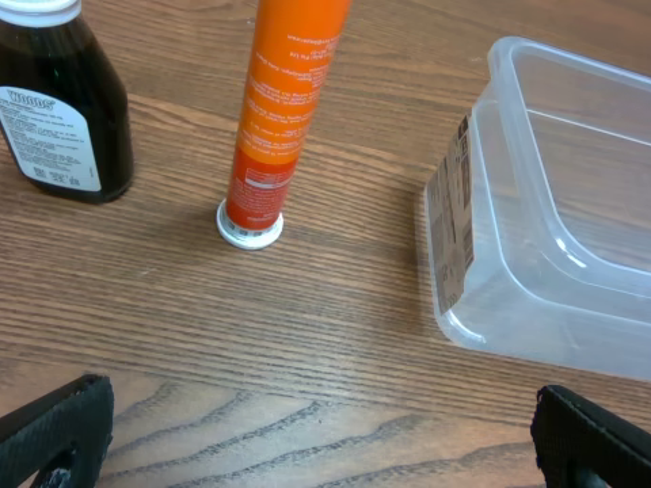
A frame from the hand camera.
Input: To push the dark bottle at pixel (53,88) toward the orange tube, which side of the dark bottle at pixel (53,88) does my hand go on, left or right, from the camera's view?
Output: left
Input: To stop the orange tube from being pushed sideways into the dark bottle at pixel (53,88), which side of the orange tube should a stopper go on, right or left, as the camera sees it?
Output: left
